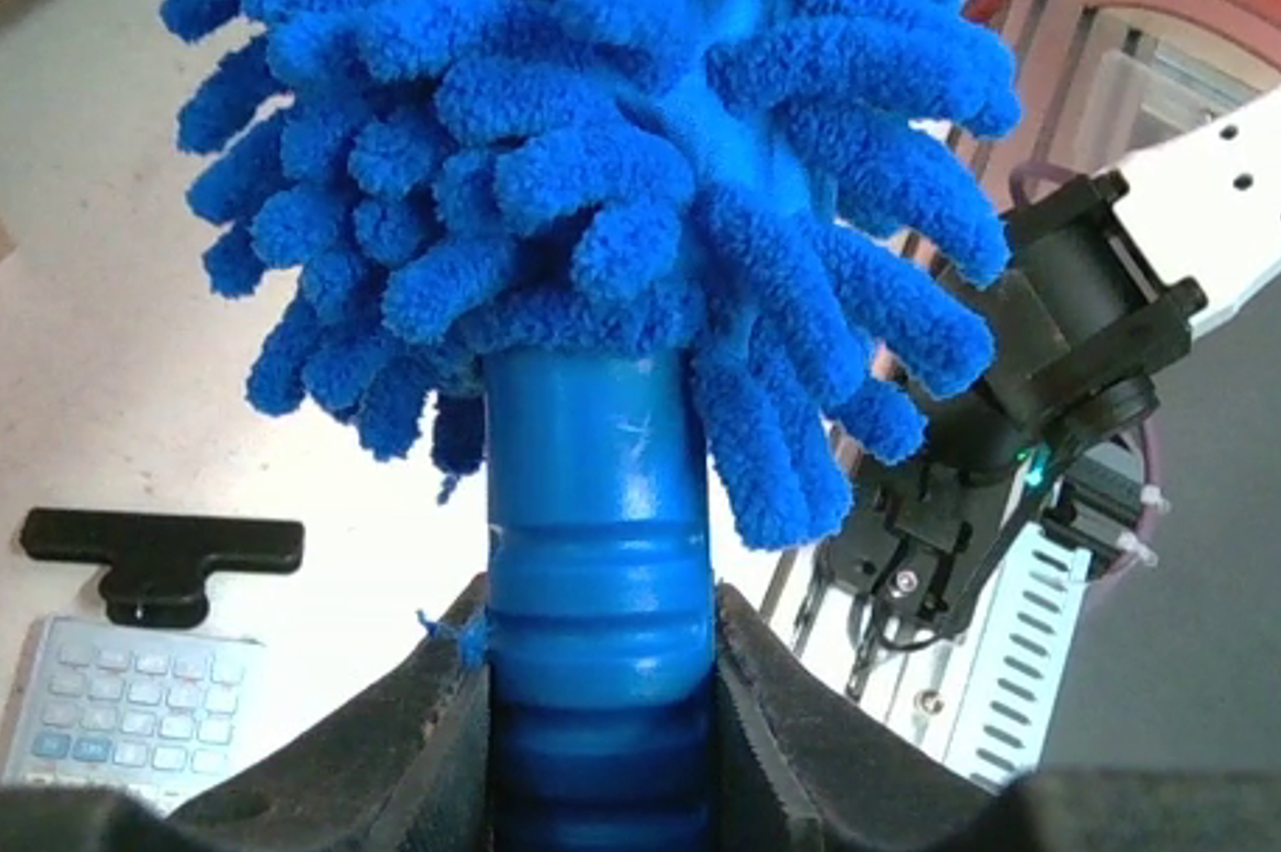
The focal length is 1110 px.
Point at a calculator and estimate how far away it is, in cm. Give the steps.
Location: (133, 710)
Edge pixels: (16, 690), (240, 732)
Size in pixels = sqrt((240 - 16)^2 + (732 - 690)^2) = 228 px
True size: about 7.6 cm
Distance from the camera = focal length * true size / size in pixels = 1110 * 7.6 / 228 = 37.0 cm
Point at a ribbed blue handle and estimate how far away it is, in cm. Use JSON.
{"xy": [601, 609], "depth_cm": 11.1}
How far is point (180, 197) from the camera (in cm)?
47.7
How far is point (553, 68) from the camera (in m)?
0.10
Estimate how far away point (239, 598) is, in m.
0.42
